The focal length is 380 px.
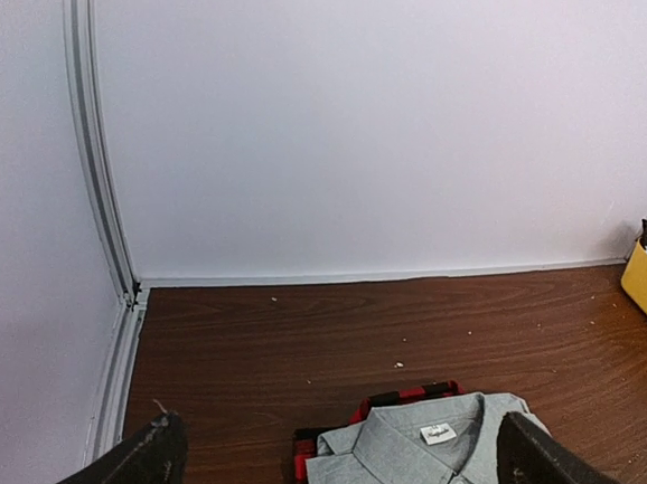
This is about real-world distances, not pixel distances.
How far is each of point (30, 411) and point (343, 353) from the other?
390 mm

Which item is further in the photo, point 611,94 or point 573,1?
point 611,94

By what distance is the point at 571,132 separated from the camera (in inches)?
22.09

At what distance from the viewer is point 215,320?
1.730 ft

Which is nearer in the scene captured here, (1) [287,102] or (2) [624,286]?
(1) [287,102]

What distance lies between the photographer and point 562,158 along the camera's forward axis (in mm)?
588

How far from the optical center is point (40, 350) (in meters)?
0.30

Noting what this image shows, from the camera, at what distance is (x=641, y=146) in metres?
0.60

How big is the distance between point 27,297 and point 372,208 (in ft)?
1.59

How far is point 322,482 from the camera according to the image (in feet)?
0.98

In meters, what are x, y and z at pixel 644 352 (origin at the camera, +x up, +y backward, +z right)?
(-0.210, -0.509, 0.602)

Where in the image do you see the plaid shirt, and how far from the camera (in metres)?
(406, 394), 0.399 metres

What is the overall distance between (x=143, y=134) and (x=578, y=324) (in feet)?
2.55

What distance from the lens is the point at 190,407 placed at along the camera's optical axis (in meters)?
0.41

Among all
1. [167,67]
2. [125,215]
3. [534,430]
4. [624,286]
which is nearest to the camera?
[534,430]

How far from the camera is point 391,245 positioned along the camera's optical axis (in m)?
0.63

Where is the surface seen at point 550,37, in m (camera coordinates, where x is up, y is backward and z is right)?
(0.325, -0.459, 0.354)

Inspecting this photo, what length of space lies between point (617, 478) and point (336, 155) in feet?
2.00
